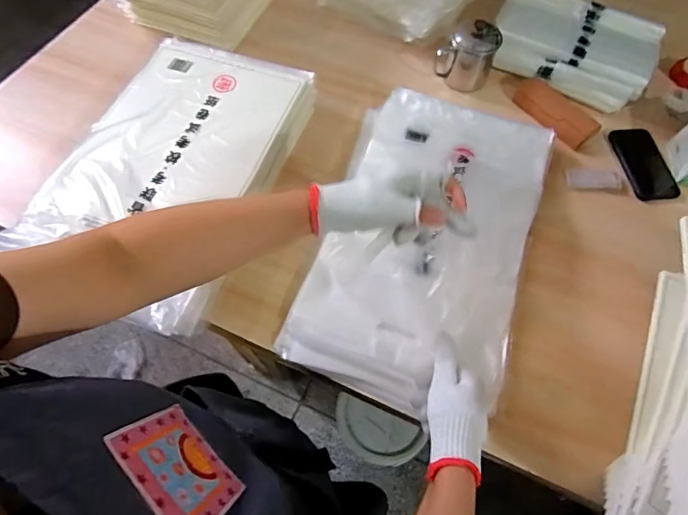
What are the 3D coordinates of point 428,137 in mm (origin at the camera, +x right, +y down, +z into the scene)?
(148, -209, 735)

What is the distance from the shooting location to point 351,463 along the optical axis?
1.266 metres

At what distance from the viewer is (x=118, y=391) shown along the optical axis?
0.290 m

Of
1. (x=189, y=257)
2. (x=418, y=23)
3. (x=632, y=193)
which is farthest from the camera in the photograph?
(x=418, y=23)

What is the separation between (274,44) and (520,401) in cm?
81.6

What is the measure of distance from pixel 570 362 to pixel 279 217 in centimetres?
44.8

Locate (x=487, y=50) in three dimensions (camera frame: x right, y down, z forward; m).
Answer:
(0.254, -0.367, 0.750)

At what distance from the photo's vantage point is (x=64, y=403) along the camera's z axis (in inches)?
9.71

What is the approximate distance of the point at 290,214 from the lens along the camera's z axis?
1.369 ft

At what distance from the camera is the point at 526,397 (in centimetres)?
55.9

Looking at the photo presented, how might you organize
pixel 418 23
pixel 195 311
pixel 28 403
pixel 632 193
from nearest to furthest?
pixel 28 403, pixel 195 311, pixel 632 193, pixel 418 23

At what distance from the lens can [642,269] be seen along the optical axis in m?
0.623

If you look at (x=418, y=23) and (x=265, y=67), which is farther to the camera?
(x=418, y=23)

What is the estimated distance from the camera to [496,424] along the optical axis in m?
0.540

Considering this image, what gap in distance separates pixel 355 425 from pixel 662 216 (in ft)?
2.739

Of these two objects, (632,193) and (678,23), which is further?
(678,23)

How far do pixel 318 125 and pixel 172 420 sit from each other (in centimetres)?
62.0

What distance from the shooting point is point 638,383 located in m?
0.530

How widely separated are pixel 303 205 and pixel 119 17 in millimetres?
803

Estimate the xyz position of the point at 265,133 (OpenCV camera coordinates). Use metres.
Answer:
(-0.119, -0.188, 0.649)

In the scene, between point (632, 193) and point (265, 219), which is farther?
point (632, 193)

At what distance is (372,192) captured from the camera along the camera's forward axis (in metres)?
0.405

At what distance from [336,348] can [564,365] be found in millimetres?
315
